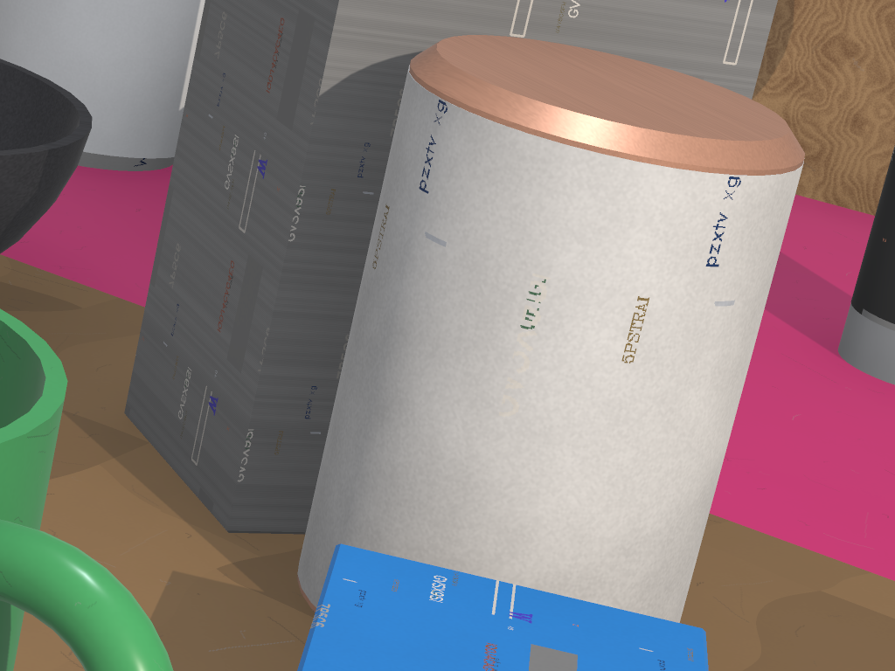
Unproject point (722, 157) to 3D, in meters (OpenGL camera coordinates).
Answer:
(0.047, 0.031, -0.439)

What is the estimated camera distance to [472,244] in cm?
44.3

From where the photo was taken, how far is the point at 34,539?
0.318 m

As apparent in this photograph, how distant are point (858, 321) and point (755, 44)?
225mm

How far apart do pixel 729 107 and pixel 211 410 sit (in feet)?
0.417

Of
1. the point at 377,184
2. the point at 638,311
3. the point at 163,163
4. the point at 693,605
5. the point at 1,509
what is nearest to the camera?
the point at 1,509

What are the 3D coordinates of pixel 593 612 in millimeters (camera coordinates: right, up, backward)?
(25, -48, -441)

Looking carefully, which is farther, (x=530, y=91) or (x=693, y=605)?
(x=693, y=605)

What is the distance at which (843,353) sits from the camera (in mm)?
746

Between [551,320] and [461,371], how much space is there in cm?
1.9

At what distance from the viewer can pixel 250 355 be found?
0.510 metres

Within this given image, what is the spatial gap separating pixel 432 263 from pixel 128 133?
32.5 cm

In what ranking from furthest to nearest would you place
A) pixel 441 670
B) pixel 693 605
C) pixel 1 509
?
pixel 693 605 > pixel 441 670 > pixel 1 509

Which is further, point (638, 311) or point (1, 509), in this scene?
point (638, 311)

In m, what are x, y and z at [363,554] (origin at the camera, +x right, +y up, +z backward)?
(-0.015, -0.038, -0.443)

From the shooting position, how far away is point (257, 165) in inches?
20.15

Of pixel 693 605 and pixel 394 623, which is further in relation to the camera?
pixel 693 605

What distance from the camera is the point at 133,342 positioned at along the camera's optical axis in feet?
2.023

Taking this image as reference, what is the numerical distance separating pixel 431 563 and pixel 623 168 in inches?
3.16

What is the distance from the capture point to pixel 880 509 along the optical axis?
622mm

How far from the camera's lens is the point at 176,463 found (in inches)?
21.24

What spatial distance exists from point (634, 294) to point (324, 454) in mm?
76

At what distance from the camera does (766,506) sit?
60.6 cm
